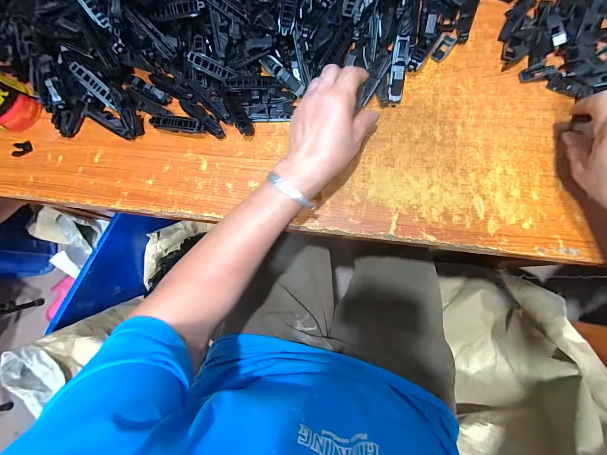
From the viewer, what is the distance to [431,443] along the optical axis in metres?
0.275

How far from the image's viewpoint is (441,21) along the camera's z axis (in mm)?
379

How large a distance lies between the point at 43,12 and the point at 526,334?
95.0cm

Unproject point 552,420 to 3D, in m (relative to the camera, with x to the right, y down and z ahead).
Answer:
(0.419, 0.324, 0.471)

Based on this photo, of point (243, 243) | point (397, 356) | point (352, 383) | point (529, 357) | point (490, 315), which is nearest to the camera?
point (243, 243)

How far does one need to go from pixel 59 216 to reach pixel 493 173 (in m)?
1.067

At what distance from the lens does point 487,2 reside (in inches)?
15.21

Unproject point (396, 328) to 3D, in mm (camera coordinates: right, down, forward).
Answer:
(155, 169, 465)

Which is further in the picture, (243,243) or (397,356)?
(397,356)

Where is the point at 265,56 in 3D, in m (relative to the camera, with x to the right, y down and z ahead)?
(-0.050, -0.225, 0.368)

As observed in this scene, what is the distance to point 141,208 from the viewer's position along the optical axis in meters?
0.381

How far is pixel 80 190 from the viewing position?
15.59 inches

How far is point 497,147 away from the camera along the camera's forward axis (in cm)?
34.7

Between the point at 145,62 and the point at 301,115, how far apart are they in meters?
0.268

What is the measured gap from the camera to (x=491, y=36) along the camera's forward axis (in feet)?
1.222

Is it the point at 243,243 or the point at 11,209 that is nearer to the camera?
the point at 243,243

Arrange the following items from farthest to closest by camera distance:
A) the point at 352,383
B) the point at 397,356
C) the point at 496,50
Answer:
the point at 397,356 → the point at 496,50 → the point at 352,383

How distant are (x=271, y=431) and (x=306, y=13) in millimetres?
467

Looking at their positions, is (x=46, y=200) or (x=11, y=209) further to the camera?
(x=11, y=209)

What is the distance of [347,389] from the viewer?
12.69 inches

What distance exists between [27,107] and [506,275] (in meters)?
1.085

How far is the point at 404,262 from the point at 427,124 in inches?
9.27

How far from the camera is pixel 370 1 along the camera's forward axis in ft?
1.175
